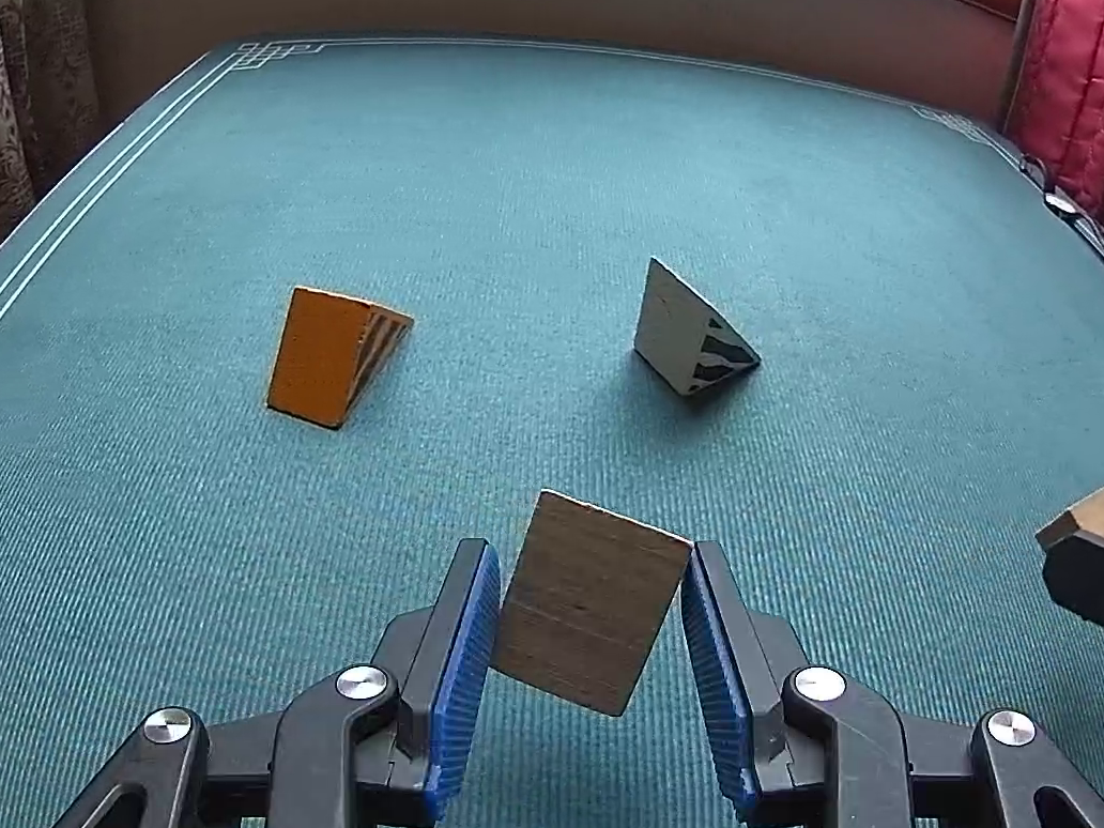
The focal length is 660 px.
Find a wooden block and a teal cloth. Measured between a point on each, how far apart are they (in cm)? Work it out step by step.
Wooden block: at (593, 585), depth ≈ 11.7 cm
Teal cloth: at (76, 527), depth ≈ 15.4 cm
Gap in the image plane ≈ 15.8 cm
Depth gap = 15.4 - 11.7 = 3.7 cm
Distance = √(gap in the image plane² + depth gap²) = √(15.8² + 3.7²) = 16.2 cm
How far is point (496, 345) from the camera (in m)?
0.237
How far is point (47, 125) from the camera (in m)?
0.508
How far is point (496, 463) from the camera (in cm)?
19.8
